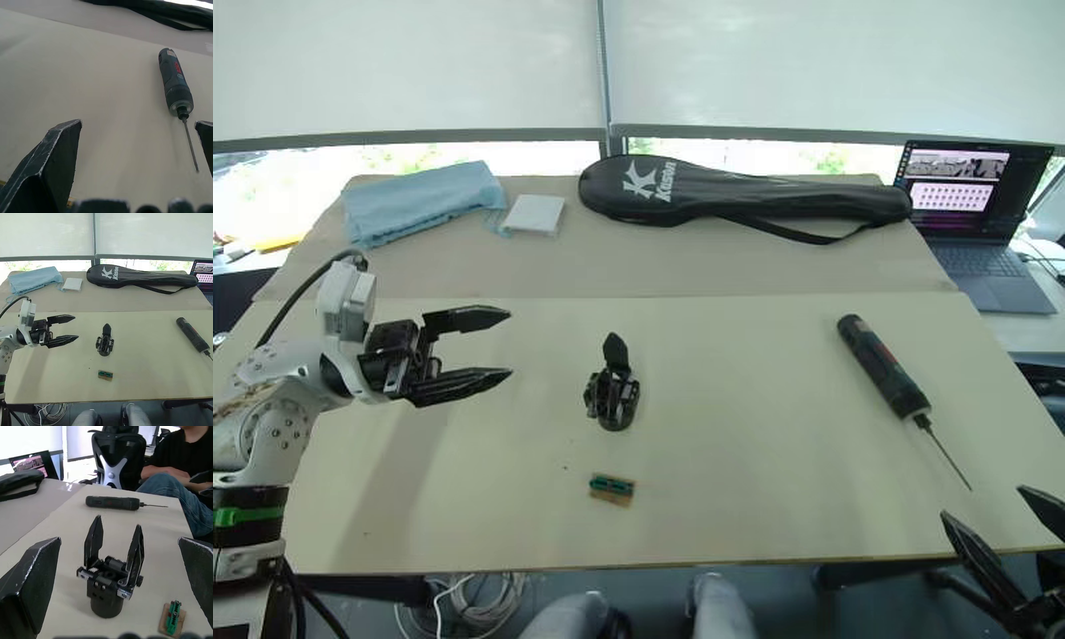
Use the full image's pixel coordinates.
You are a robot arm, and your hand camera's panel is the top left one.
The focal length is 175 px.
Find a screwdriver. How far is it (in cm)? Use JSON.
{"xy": [175, 82], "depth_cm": 27.6}
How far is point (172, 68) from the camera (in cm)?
30.4
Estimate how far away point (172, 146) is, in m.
0.232
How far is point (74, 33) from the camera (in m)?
0.419
